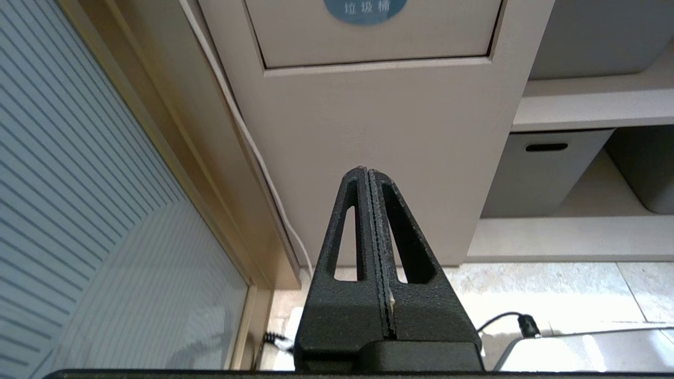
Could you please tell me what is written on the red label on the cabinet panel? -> The label is blue rather than red, and it reads 垃圾桶, meaning trash bin.
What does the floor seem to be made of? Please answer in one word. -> Tile
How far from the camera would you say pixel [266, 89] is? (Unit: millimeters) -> Approximately 486 mm
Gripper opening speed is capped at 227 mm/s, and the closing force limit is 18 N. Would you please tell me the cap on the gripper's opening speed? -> 227 mm/s
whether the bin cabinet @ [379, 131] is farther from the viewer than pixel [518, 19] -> Yes
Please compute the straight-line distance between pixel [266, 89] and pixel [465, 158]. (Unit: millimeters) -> Approximately 328 mm
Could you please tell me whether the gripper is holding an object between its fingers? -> No, it isn't.
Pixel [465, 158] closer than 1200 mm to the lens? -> Yes
